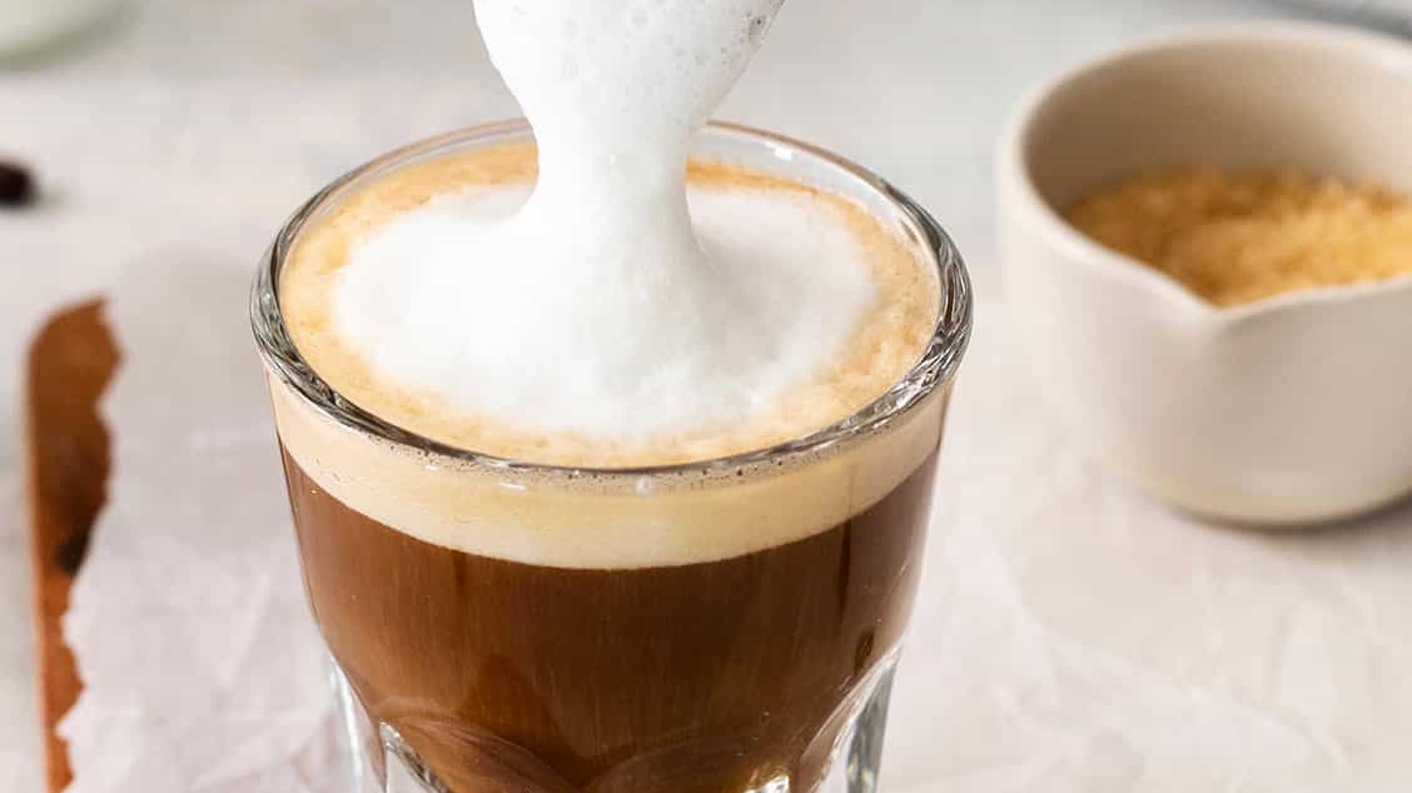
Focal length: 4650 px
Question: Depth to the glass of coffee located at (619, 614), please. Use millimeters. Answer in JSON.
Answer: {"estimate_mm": 493}

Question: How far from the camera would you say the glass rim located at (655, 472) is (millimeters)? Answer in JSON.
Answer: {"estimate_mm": 481}

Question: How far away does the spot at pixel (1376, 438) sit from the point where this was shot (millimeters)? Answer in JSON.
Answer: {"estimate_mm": 596}

